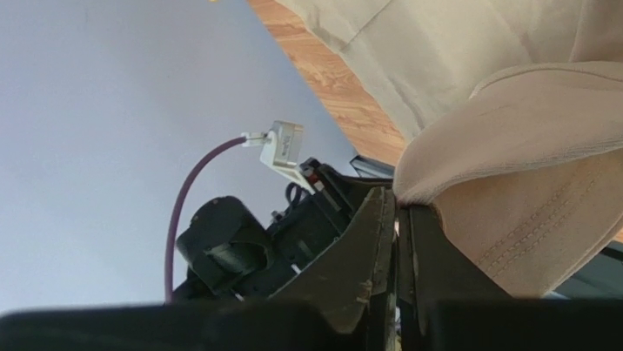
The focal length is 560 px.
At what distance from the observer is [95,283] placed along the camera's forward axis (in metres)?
0.93

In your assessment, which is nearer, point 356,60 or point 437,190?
point 437,190

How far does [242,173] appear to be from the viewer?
3.230 ft

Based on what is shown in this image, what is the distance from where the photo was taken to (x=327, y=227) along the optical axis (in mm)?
578

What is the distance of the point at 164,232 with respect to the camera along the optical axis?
955 mm

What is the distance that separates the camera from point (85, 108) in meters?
0.88

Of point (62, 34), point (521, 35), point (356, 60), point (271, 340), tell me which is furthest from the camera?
point (62, 34)

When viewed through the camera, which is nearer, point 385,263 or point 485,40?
point 385,263

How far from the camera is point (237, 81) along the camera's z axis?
0.95 m

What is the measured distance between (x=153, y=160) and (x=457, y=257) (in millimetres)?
880

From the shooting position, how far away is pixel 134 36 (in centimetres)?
88.7

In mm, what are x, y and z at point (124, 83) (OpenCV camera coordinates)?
(-278, -142, 896)

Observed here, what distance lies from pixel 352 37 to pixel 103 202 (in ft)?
1.65

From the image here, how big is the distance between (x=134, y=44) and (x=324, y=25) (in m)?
0.37

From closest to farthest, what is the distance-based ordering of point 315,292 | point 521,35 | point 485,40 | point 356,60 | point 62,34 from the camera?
1. point 315,292
2. point 521,35
3. point 485,40
4. point 356,60
5. point 62,34

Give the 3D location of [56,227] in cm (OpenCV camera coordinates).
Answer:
(-36.9, 7.4, 89.9)

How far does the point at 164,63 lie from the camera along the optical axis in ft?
2.98

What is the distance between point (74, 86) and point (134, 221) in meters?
0.22

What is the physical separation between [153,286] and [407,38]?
63.8 centimetres

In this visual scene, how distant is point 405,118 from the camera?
2.177 feet

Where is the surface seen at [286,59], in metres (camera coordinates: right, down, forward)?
(-0.040, -0.200, 0.973)

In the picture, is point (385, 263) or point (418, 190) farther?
point (418, 190)

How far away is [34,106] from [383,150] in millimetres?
502
